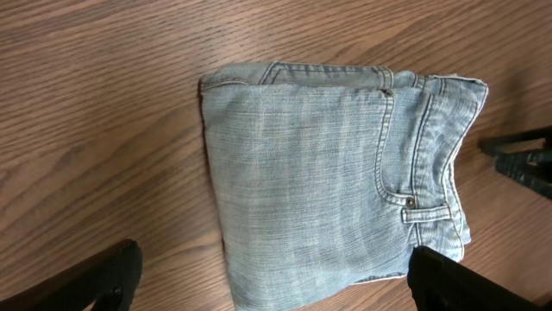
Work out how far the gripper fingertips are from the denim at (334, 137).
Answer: Approximately 153 millimeters
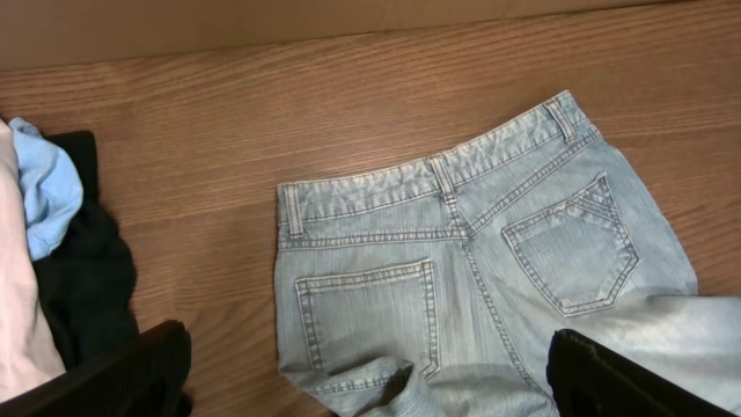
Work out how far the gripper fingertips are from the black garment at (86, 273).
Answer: Approximately 332 millimeters
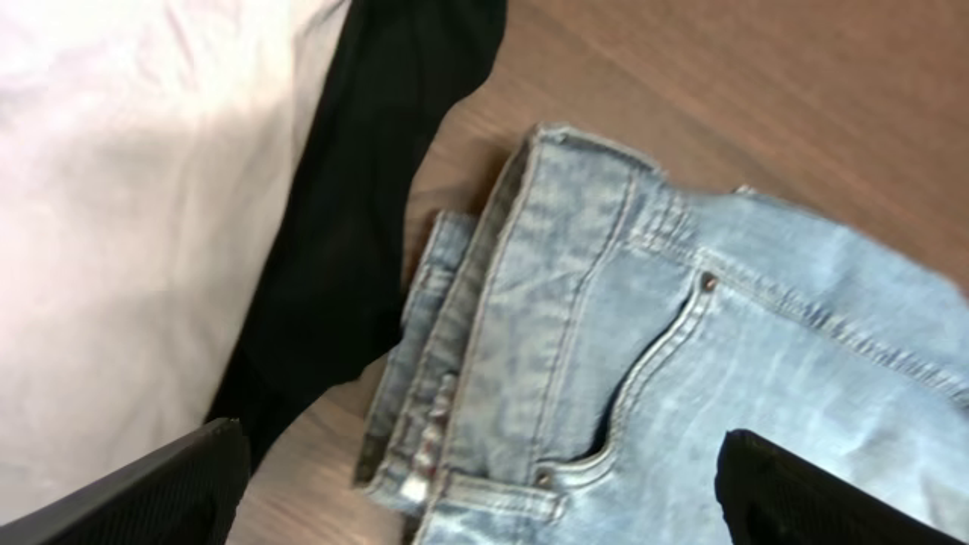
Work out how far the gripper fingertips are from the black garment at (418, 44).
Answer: Approximately 179 millimeters
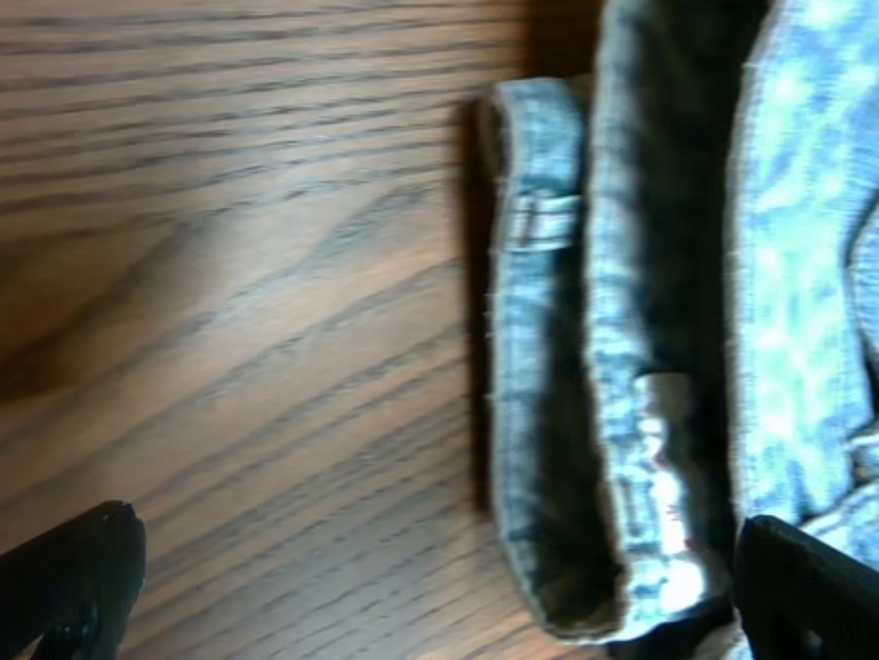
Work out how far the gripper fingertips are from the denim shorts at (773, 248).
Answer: Approximately 84 millimeters
